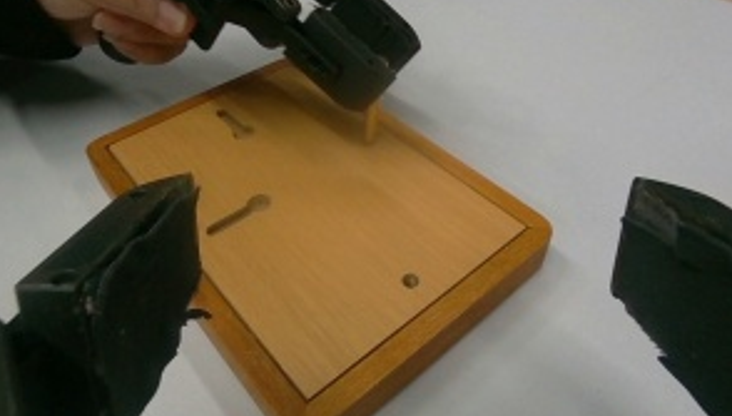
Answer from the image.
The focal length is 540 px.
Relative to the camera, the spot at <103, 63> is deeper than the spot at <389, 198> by 11.5 centimetres.
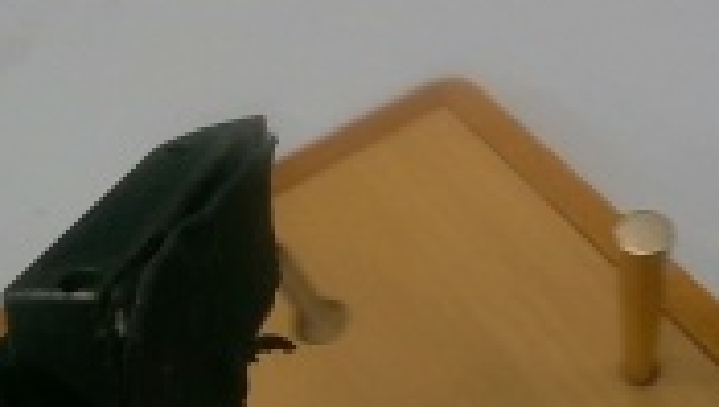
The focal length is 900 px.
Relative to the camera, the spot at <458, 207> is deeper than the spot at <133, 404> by 11.2 centimetres.
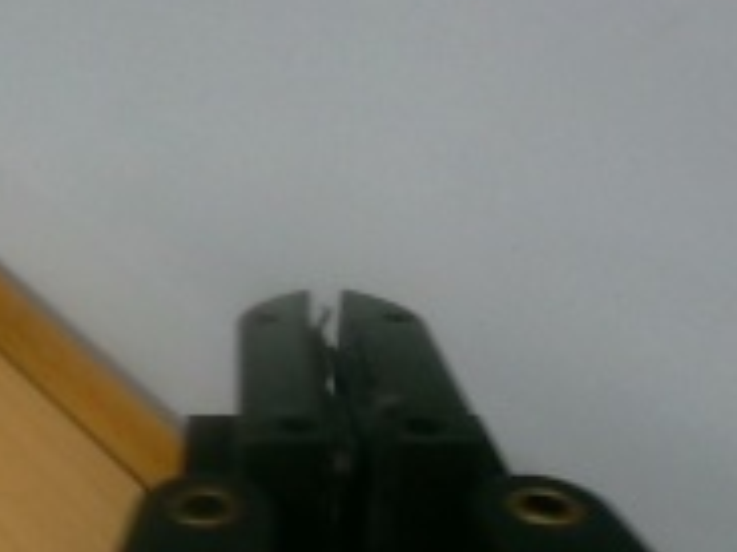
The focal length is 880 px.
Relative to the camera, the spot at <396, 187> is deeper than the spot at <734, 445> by 3.3 centimetres.
